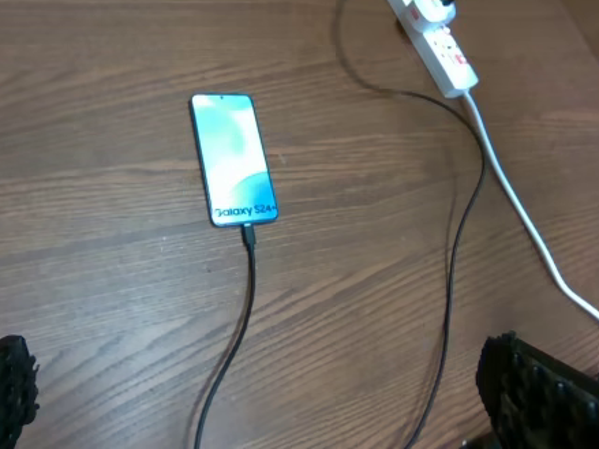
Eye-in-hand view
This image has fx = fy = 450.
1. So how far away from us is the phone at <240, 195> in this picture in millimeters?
Approximately 476 mm
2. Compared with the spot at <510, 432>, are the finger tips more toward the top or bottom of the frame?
Top
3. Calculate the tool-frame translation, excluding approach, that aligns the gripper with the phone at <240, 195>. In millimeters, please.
9 mm left / 129 mm down
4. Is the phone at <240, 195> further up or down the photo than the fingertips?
Up
